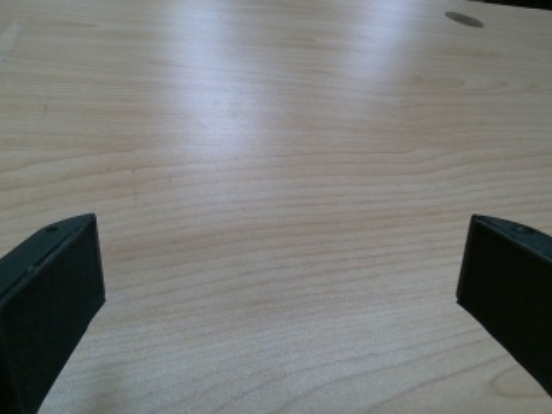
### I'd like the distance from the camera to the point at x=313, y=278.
15.0 cm.

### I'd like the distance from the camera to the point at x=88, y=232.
8.3 cm.

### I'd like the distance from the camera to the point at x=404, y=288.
15.7 cm.

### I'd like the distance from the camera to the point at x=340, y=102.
25.6 cm.

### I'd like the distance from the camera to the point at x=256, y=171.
18.8 cm.

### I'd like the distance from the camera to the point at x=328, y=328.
13.6 cm.

